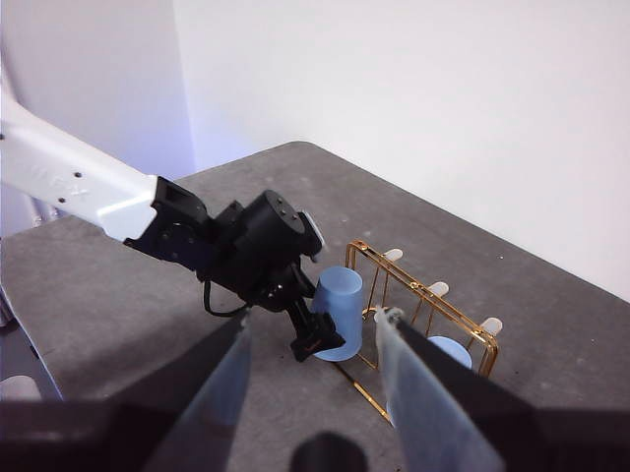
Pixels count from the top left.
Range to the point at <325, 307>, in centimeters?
55.1 cm
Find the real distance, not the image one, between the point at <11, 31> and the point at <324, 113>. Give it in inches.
31.1 in
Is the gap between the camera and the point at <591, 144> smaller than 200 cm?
yes
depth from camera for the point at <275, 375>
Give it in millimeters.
617 mm
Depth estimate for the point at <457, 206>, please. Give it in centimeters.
95.0 cm
